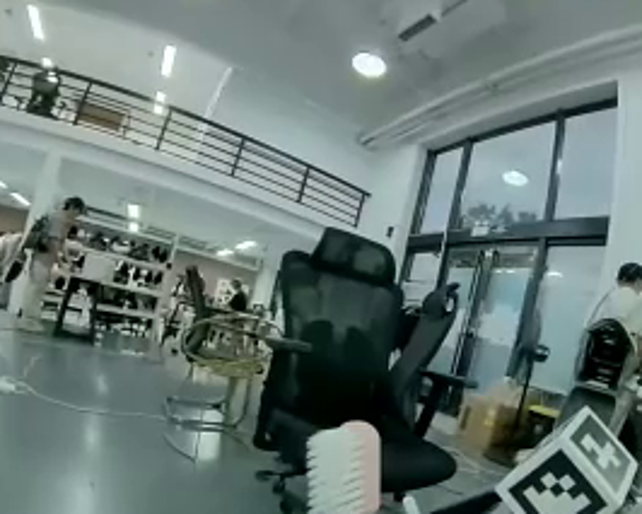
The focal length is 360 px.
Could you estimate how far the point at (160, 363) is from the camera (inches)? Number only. 140.3
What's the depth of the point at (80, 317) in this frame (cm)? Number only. 431.2
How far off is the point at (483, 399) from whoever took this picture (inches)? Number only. 128.4
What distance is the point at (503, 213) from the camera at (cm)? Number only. 483.8
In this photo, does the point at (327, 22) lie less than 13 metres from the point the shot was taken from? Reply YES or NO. YES
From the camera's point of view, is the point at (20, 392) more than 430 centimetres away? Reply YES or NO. NO
